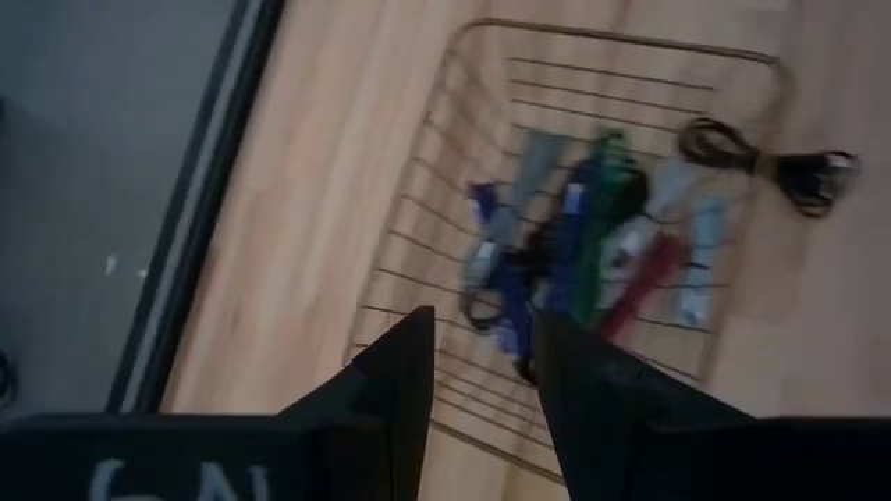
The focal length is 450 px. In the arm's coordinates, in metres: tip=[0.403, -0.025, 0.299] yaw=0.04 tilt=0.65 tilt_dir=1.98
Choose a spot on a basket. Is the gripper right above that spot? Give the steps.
Basket: pixel (531, 77)
Spot straight below the gripper: (555, 361)
Offset right in the picture ≈ -0.005 m
Offset up in the picture ≈ 0.272 m
Picture right, in the arm's axes = (cos(yaw), sin(yaw)) = (cos(0.04), sin(0.04)) = (0.999, 0.040)
Picture up, in the arm's axes = (-sin(yaw), cos(yaw)) = (-0.040, 0.999)
Move = offset right · picture right + offset up · picture up = -0.005 · (0.999, 0.040) + 0.272 · (-0.040, 0.999) = (-0.016, 0.272) m
Target = tip + move = (0.403, -0.025) + (-0.016, 0.272) = (0.387, 0.247) m
Distance to move = √((-0.016)² + 0.272²) = 0.272 m
Lined up (within 0.02 m)? 0.272 ≥ 0.02, so no
